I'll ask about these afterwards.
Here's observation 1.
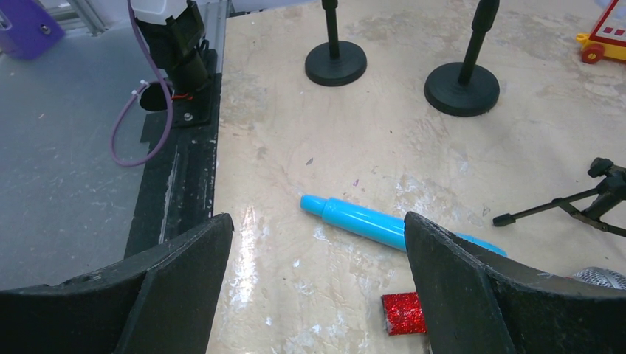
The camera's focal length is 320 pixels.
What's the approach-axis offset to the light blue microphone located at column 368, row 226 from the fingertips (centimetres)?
13.2
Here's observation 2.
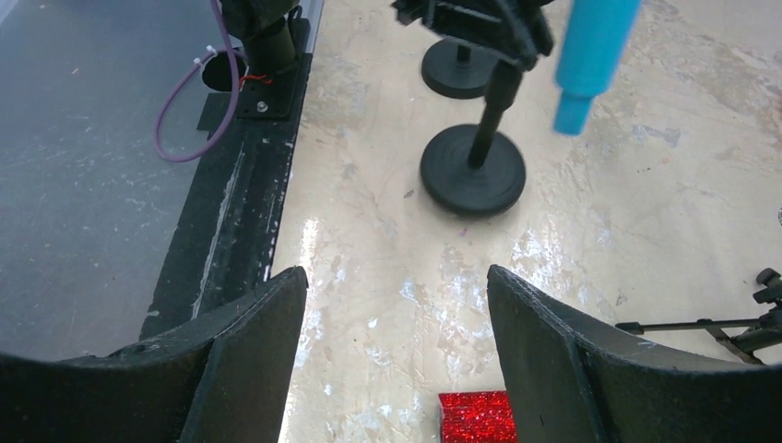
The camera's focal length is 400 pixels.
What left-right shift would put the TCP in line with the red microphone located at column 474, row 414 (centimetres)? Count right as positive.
6.1
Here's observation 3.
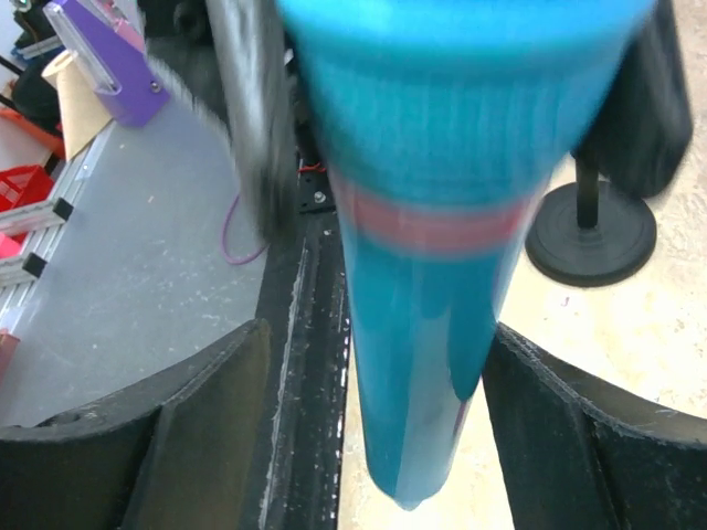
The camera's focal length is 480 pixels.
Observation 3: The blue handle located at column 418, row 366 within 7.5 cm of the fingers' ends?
yes
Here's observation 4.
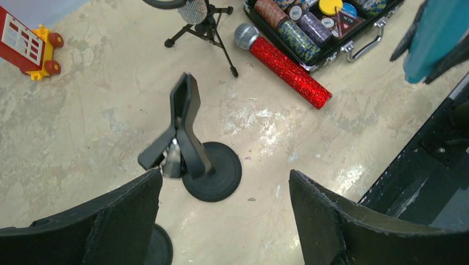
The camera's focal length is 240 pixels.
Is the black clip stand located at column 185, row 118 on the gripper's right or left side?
left
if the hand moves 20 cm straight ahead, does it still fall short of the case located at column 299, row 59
yes
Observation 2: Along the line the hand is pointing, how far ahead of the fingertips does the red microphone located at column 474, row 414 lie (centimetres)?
2.3
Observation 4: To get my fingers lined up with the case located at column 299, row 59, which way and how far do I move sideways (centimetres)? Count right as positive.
12.7
